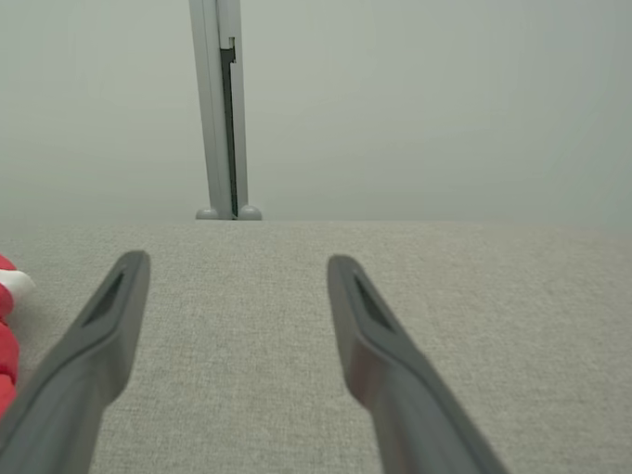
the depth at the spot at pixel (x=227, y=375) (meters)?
0.253 meters, roughly.
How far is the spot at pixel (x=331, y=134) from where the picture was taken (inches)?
Approximately 27.6 inches.
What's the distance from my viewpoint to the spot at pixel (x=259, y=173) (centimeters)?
Depth: 73.2 centimeters.
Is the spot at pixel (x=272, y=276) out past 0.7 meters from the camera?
no
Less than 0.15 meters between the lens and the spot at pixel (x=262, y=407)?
no
